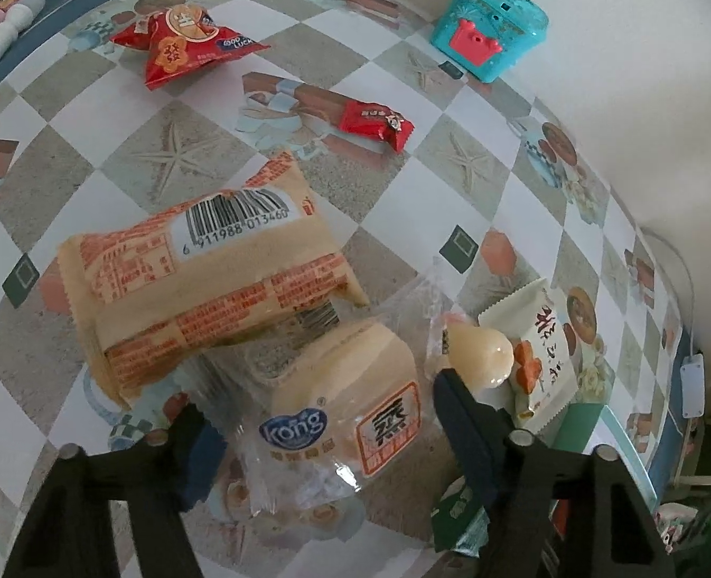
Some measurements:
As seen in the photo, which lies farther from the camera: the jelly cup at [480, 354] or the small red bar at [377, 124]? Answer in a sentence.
The small red bar is the farther one.
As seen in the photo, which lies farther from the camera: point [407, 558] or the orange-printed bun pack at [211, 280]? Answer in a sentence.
Point [407, 558] is the farther one.
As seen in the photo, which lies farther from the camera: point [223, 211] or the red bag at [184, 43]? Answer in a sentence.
The red bag at [184, 43] is the farther one.
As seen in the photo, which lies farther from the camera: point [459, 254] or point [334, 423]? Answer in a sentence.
Point [459, 254] is the farther one.
